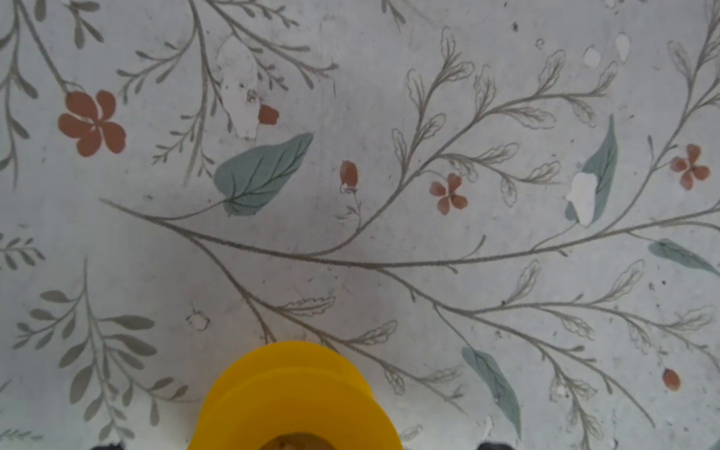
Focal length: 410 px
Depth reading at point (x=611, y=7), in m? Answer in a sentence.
From where the picture was taken, point (x=611, y=7) is about 0.144 m away.
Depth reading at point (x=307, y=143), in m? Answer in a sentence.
From where the picture was taken, point (x=307, y=143) is about 0.122 m away.
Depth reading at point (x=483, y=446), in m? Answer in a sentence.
From where the picture was taken, point (x=483, y=446) is about 0.097 m away.
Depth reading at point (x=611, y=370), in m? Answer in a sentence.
From where the picture was taken, point (x=611, y=370) is about 0.148 m away.
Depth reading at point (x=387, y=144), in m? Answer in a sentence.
From where the picture was taken, point (x=387, y=144) is about 0.128 m away.
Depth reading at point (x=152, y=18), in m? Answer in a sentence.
From where the picture was taken, point (x=152, y=18) is about 0.112 m away.
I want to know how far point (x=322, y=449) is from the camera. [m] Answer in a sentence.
In this image, the depth of point (x=322, y=449) is roughly 0.124 m.
